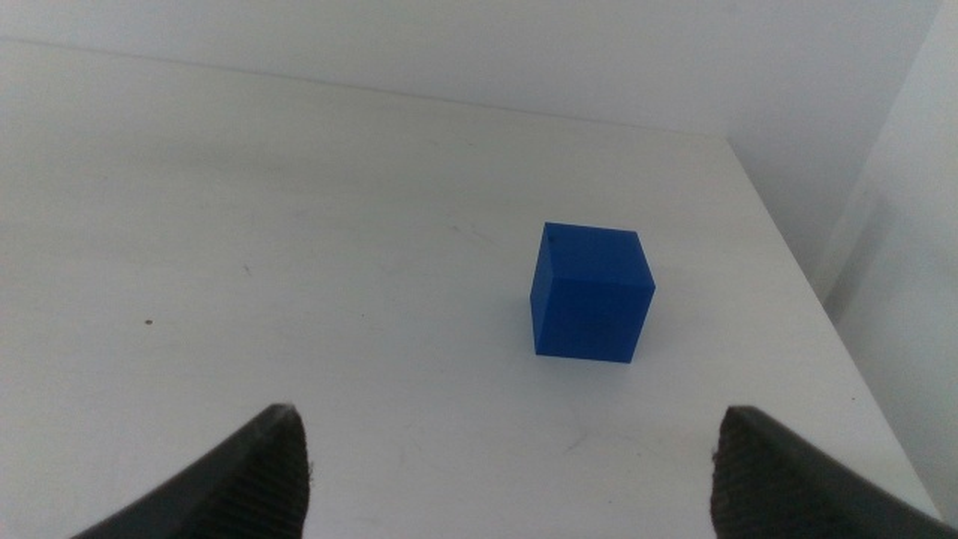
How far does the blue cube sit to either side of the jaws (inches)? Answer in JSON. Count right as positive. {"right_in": 1.9}
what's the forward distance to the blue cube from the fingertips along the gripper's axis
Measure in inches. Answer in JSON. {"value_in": 8.1}
